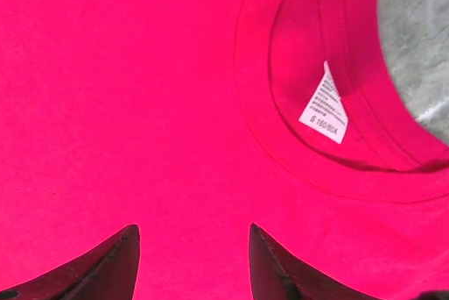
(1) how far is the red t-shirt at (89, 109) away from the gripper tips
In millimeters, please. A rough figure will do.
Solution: 130 millimetres
